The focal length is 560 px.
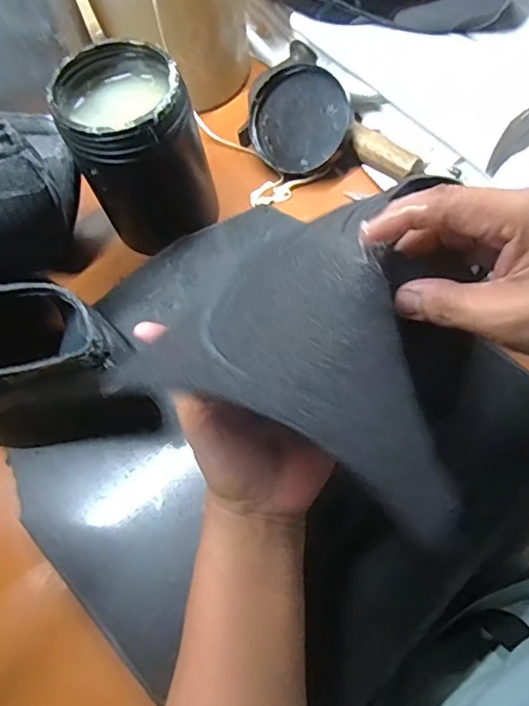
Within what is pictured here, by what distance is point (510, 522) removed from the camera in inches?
13.94

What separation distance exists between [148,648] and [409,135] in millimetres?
454

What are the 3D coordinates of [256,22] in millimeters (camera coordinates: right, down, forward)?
(-8, -349, 578)

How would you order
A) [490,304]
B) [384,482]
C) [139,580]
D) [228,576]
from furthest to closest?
[139,580] > [228,576] > [490,304] > [384,482]

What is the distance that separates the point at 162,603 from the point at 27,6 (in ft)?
1.422

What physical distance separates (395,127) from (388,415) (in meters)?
0.386

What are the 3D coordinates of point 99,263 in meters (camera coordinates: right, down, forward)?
(-0.141, -0.078, 0.494)

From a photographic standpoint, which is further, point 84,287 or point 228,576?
point 84,287

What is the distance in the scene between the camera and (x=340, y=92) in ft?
1.555

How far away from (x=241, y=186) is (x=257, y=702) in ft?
1.296

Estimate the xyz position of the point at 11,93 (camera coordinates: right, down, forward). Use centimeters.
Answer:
(-21.0, -21.7, 47.7)

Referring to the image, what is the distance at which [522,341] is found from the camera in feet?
0.809

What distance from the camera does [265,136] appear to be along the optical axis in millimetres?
513

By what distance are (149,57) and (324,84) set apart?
0.154m

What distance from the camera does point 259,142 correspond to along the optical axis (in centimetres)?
51.3

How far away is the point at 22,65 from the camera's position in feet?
1.511

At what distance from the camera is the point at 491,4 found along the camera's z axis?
0.423 meters

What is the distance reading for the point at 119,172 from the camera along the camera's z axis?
407 mm

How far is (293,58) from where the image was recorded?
20.96 inches

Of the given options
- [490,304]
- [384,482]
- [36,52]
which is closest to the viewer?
[384,482]

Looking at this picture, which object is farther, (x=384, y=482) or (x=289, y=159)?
(x=289, y=159)

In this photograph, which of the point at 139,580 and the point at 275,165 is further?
the point at 275,165
